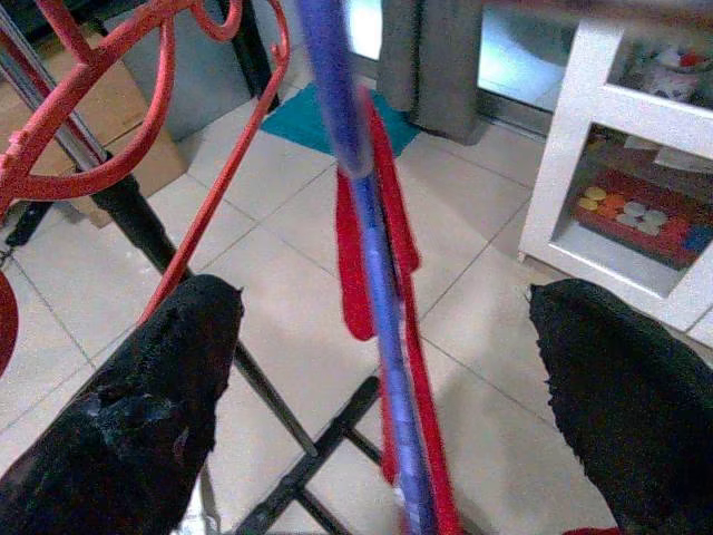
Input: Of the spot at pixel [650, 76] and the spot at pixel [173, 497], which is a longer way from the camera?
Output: the spot at pixel [650, 76]
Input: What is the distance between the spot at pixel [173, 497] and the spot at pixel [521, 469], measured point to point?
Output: 34.4 inches
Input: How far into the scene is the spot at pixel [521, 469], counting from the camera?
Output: 31.7 inches
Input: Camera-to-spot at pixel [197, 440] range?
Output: 2.8 inches
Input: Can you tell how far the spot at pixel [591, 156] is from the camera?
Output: 30.6 inches
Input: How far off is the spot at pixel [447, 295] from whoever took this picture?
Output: 40.4 inches
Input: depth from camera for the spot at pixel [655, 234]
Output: 33.5 inches
